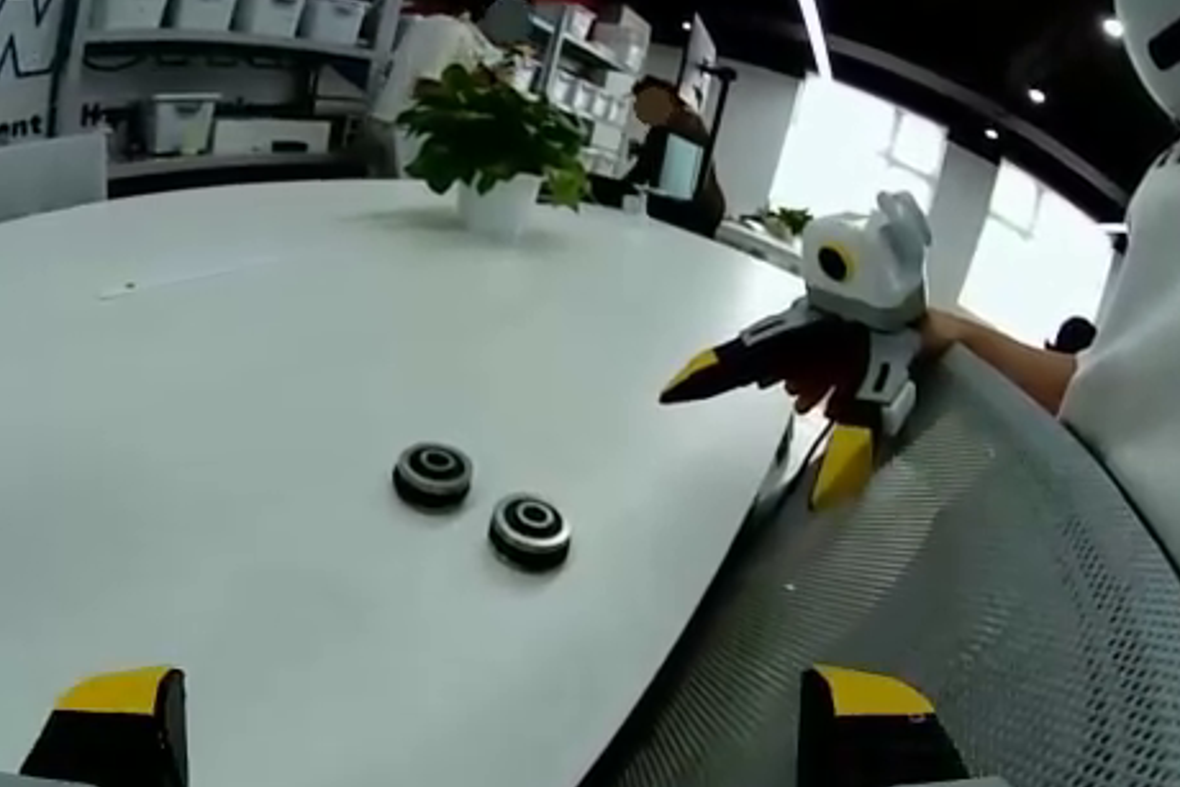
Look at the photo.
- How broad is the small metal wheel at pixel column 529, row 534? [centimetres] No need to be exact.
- Just about 4 cm.
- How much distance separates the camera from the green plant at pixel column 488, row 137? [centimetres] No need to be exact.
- Somewhere near 82 cm.
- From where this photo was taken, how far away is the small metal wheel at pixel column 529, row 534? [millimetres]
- The camera is 268 mm from the small metal wheel at pixel column 529, row 534.
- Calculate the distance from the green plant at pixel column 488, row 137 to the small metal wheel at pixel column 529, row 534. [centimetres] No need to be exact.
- 77 cm
